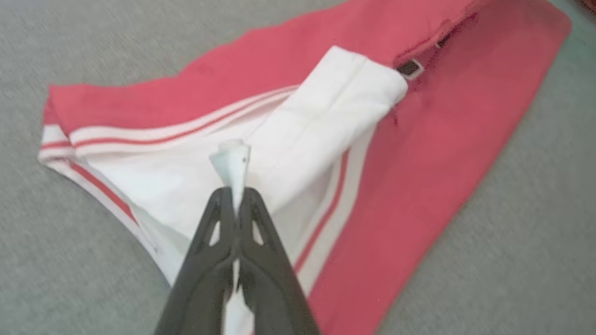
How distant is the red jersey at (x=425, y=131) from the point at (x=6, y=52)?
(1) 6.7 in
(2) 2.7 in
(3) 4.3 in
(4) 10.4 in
(4)
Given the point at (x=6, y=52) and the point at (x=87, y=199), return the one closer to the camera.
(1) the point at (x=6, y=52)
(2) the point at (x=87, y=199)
(2)
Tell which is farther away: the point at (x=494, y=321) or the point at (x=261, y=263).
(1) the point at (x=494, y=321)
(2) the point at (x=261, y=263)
(1)
